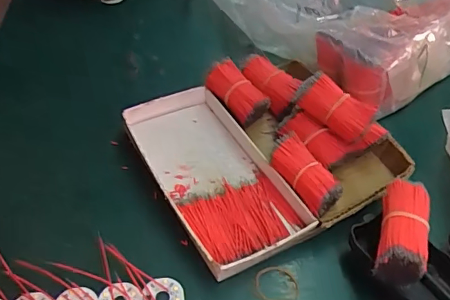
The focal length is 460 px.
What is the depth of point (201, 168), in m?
0.395
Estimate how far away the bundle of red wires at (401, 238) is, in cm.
32.9
